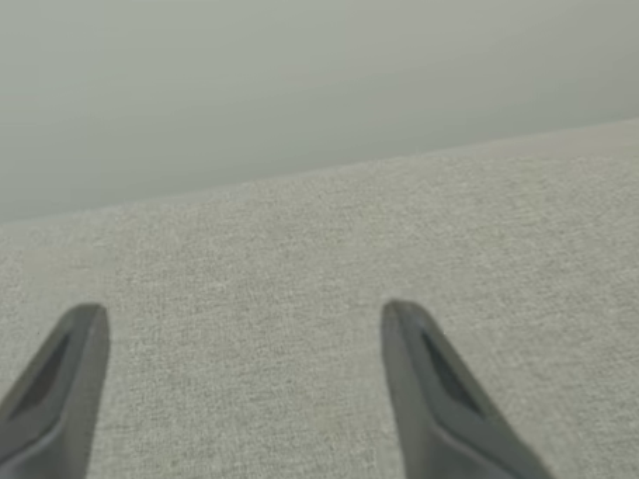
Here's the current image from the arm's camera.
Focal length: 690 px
Work out how far the spot at pixel x=304, y=191 is from the spot at pixel x=55, y=103. (Unit: centimeters) Round it.
32 centimeters

quick q: the spot at pixel x=587, y=464 farther from cam than the spot at pixel x=232, y=110? True or false?
false

quick q: the spot at pixel x=55, y=103 under 40 centimeters from the cam? True or false?
false

Which is closest to the camera between the spot at pixel x=304, y=191 and the spot at pixel x=226, y=6?
the spot at pixel x=304, y=191

Depth of the spot at pixel x=339, y=218 from the viewer? (Unit: centimeters) Round it.
36 centimeters

